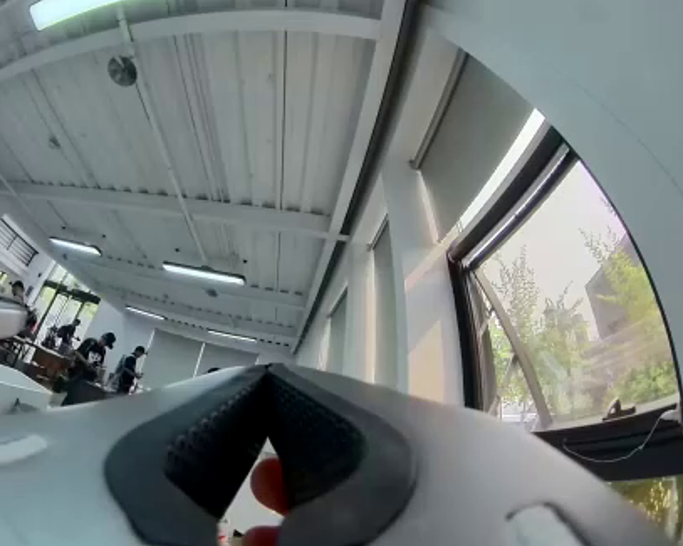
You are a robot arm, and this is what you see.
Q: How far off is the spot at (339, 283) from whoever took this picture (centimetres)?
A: The spot at (339, 283) is at a depth of 285.2 centimetres.
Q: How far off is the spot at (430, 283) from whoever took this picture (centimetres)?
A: The depth of the spot at (430, 283) is 109.5 centimetres.
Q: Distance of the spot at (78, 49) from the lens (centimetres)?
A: The z-distance from the camera to the spot at (78, 49) is 62.8 centimetres.
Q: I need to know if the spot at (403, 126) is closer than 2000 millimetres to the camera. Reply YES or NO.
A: YES
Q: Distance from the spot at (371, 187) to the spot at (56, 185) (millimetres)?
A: The estimated distance from the spot at (371, 187) to the spot at (56, 185) is 3707 millimetres.
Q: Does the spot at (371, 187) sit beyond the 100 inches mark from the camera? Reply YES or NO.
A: NO
